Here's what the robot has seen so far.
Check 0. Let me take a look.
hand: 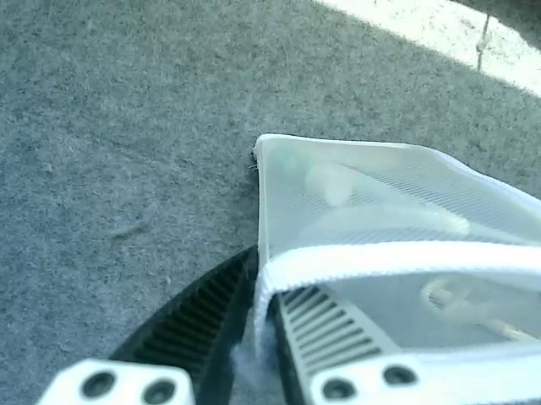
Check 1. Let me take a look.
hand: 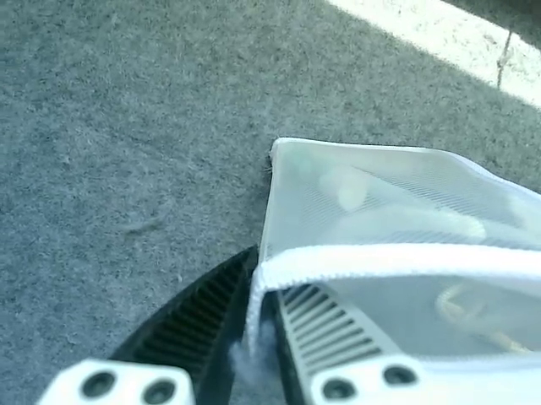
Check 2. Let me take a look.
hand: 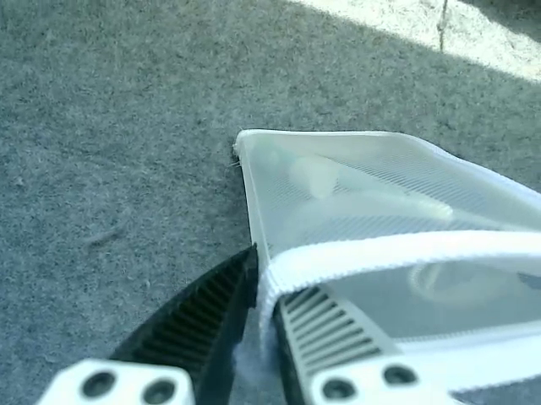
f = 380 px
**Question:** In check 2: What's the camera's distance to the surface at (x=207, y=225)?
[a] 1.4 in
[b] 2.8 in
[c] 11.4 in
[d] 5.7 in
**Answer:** c

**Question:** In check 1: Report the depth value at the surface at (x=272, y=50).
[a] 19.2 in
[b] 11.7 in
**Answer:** b

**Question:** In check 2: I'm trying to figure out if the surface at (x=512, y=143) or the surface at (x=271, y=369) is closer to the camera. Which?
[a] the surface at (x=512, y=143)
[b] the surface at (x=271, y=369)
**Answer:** b

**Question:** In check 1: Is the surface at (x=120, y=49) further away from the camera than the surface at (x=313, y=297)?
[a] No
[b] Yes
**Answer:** b

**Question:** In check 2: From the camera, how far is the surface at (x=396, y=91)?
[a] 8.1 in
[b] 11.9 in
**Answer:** b

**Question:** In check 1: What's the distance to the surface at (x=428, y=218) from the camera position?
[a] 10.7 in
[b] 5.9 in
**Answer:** a

